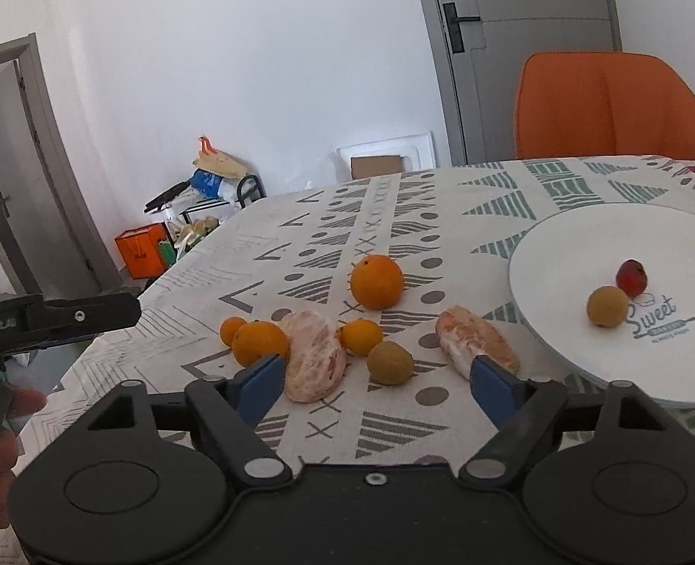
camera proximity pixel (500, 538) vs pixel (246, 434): pixel (500, 538)
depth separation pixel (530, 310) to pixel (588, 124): 37.8 cm
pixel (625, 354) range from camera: 16.6 cm
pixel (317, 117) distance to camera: 166.4 cm
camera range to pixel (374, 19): 138.3 cm
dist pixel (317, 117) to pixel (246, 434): 179.2 cm
